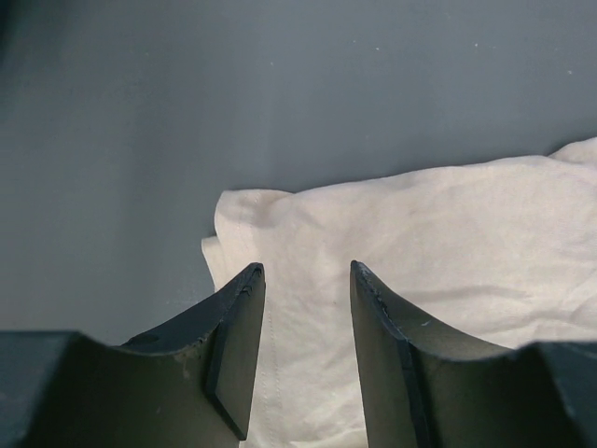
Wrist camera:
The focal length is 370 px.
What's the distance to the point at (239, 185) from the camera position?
22.5 centimeters

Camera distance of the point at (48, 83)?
24.2 centimeters

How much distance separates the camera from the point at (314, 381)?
20.4 centimeters

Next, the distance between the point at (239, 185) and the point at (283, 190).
2.8 centimeters

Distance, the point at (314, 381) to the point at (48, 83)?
25.8 centimeters

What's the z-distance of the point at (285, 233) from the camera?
21.5 centimeters

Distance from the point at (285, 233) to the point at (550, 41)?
19.0 centimeters

